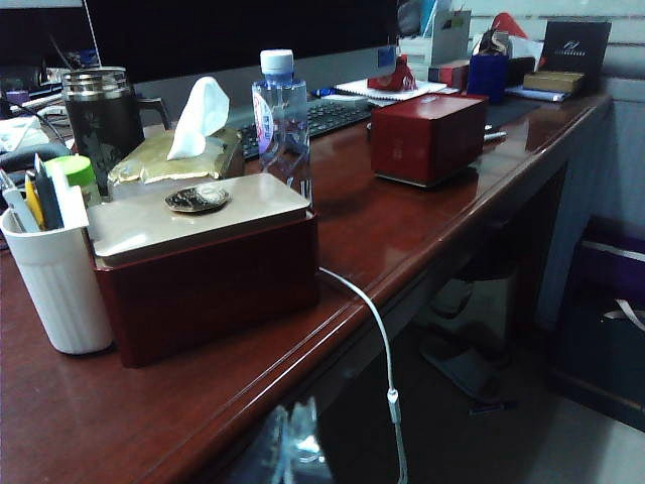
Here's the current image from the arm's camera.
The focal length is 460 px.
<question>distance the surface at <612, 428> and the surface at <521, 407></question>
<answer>0.7ft</answer>
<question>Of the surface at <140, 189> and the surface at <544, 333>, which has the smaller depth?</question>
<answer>the surface at <140, 189></answer>
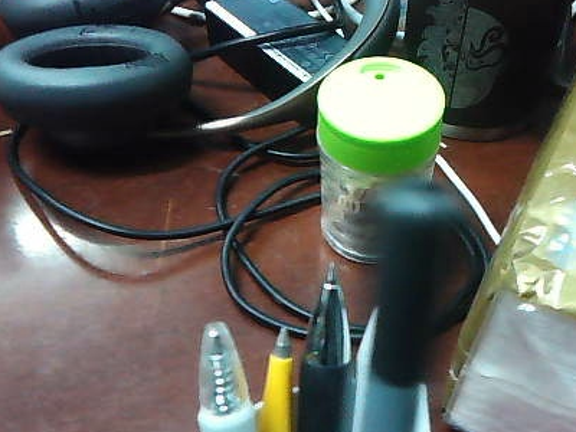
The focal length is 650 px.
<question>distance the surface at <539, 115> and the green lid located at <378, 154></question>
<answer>0.5ft</answer>
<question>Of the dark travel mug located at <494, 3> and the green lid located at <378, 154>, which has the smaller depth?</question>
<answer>the green lid</answer>
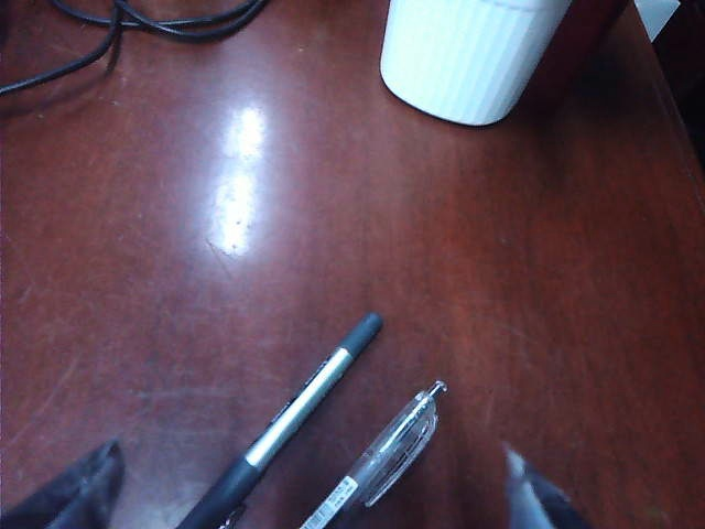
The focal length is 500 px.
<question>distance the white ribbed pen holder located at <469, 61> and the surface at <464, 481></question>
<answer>0.7ft</answer>
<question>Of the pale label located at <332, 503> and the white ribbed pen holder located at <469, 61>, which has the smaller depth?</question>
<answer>the pale label</answer>
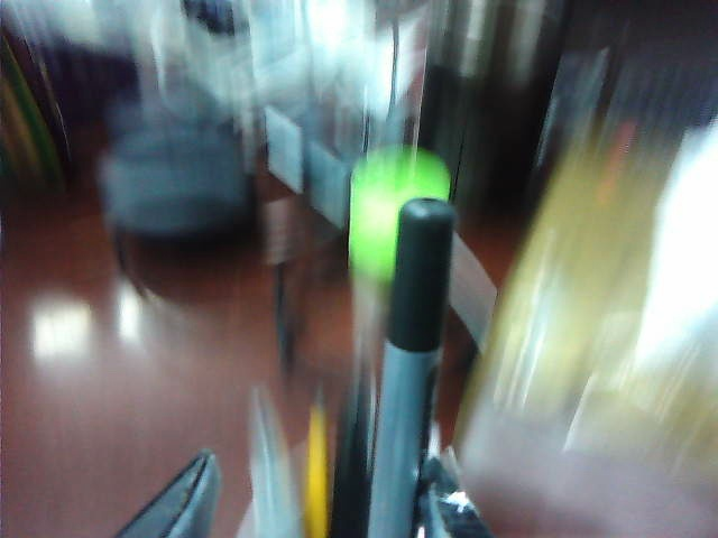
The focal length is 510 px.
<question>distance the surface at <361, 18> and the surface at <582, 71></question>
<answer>1.2ft</answer>
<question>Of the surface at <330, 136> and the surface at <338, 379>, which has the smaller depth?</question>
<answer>the surface at <338, 379></answer>
